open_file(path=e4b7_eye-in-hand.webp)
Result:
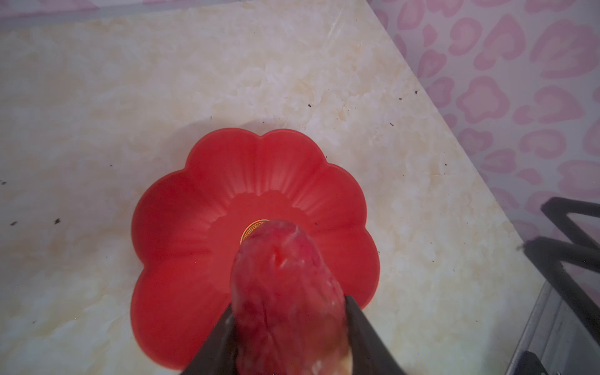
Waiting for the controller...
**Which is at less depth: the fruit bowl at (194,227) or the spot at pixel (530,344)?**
the fruit bowl at (194,227)

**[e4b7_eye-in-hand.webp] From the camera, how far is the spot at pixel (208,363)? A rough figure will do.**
roughly 61 mm

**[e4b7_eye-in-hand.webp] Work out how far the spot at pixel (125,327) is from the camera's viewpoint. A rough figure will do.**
roughly 199 mm

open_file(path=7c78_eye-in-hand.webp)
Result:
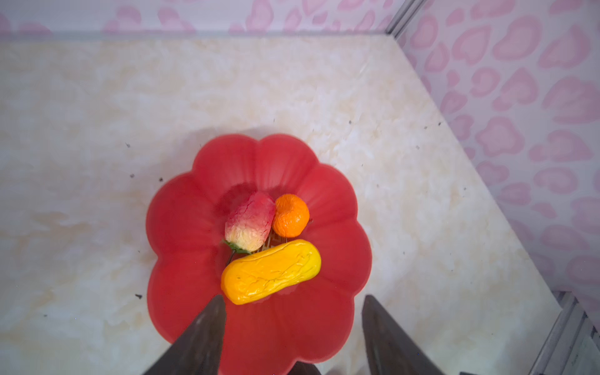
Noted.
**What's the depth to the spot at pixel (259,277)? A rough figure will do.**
roughly 223 mm

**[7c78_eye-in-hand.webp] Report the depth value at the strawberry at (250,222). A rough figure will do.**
roughly 236 mm

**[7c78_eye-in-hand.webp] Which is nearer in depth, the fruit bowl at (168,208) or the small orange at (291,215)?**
the fruit bowl

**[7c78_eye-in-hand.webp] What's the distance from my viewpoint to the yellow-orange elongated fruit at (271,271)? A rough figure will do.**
roughly 229 mm

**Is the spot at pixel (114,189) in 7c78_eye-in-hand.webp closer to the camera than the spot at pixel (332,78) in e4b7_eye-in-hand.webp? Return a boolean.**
true

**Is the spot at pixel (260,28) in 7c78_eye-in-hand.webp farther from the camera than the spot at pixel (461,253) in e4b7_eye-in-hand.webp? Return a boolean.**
true

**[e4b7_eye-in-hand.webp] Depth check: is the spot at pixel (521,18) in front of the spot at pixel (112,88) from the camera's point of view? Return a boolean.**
false

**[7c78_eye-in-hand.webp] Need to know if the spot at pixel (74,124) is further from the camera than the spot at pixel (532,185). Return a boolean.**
false

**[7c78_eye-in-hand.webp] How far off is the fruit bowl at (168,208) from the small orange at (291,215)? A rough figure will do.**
roughly 132 mm

